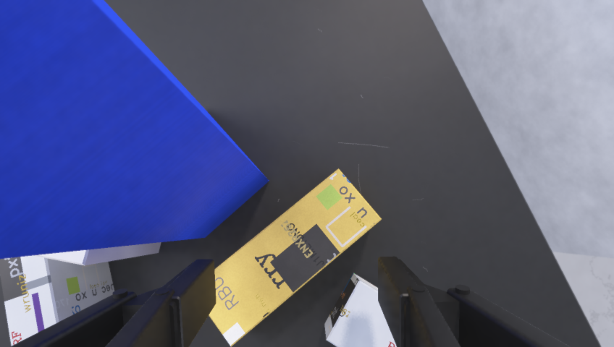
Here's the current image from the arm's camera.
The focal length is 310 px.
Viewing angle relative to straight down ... 10 deg
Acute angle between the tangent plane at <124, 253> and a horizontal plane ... 90 deg
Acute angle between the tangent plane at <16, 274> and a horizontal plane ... 0 deg
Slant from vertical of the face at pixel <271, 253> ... 90 deg
